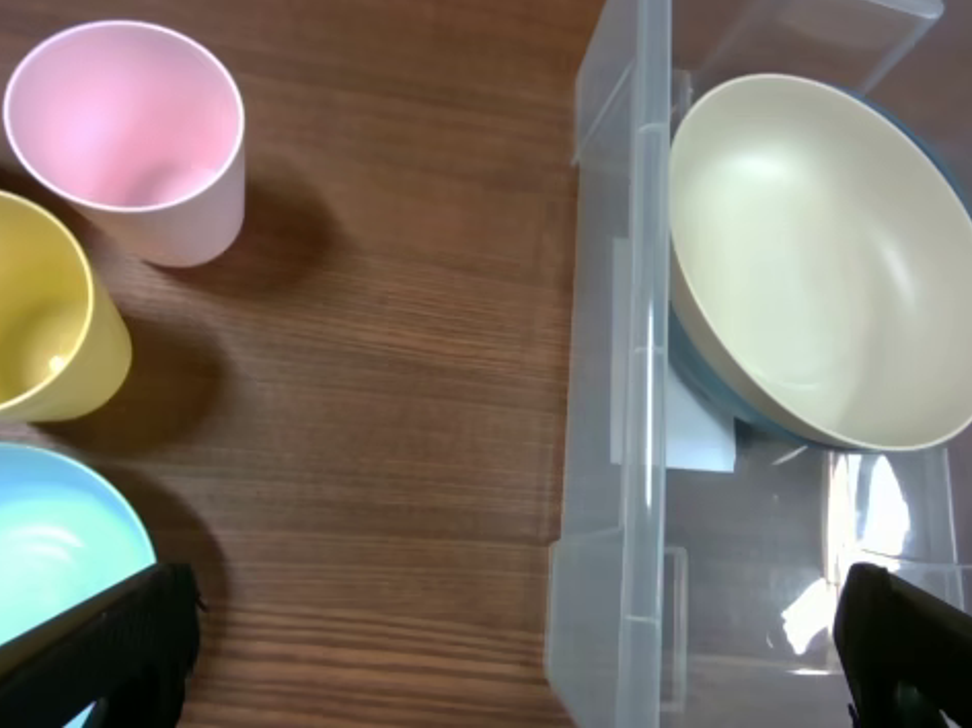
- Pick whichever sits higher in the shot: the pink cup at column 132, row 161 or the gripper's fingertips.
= the pink cup at column 132, row 161
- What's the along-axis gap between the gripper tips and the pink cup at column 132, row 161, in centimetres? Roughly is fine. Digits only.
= 24
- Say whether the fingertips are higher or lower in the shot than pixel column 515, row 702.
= higher
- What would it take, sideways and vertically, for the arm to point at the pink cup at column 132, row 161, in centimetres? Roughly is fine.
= 18 left; 2 up
